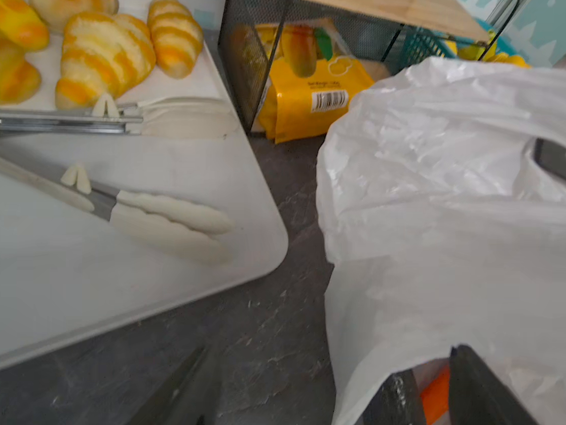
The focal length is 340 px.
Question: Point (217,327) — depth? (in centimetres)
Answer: The depth is 28.4 cm.

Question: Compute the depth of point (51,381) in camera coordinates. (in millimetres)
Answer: 242 mm.

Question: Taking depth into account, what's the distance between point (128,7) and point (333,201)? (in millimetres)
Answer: I'd say 392 mm.

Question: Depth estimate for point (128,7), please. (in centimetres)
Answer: Roughly 42.8 cm.

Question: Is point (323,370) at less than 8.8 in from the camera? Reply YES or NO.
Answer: NO.

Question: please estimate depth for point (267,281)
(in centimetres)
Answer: Estimated at 31.4 cm.

